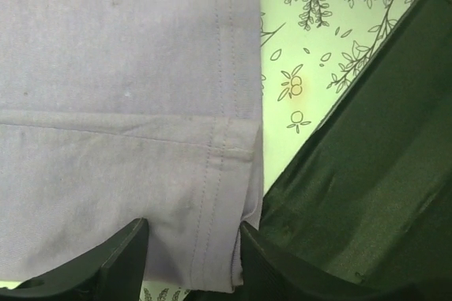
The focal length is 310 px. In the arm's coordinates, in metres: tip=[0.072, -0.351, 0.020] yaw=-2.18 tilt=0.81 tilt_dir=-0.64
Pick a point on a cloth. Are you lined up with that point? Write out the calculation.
Cloth: pixel (99, 114)
Going straight down, the gripper lands at: (189, 225)
Offset right in the picture: about -0.044 m
Offset up in the picture: about 0.054 m
Picture right, in the arm's axes = (cos(yaw), sin(yaw)) = (cos(-2.18), sin(-2.18)) = (-0.572, -0.820)
Picture up, in the arm's axes = (-sin(yaw), cos(yaw)) = (0.820, -0.572)
Move = offset right * picture right + offset up * picture up = -0.044 * (-0.572, -0.820) + 0.054 * (0.820, -0.572) = (0.069, 0.005) m
Target = tip + move = (0.072, -0.351) + (0.069, 0.005) = (0.141, -0.346) m
Length of the move = sqrt(0.069^2 + 0.005^2) = 0.069 m
Lined up (within 0.02 m)? 0.069 >= 0.02, so no
